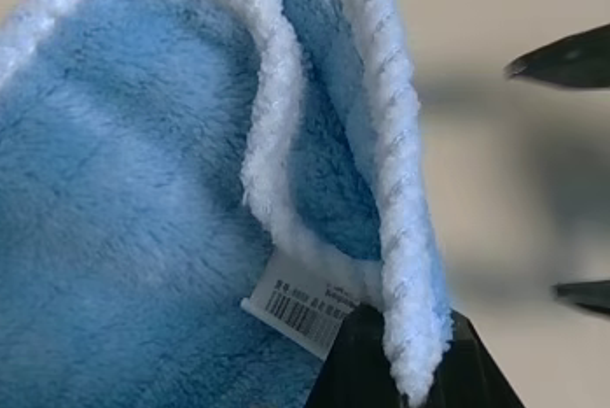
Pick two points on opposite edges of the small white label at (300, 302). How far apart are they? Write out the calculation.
True size ≈ 1.2 cm
Edges: (282, 333), (317, 276)
Size in pixels = √((317 - 282)² + (333 - 276)²) = 67 px
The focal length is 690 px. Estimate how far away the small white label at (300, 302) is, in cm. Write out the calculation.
Depth = focal length · true size / size in pixels = 690 · 1.2 / 67 = 12.4 cm
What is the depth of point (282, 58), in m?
0.12
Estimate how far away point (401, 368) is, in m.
0.09
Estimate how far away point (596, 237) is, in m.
0.30
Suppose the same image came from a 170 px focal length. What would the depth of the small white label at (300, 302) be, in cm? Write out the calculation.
Depth = focal length · true size / size in pixels = 170 · 1.2 / 67 = 3.0 cm
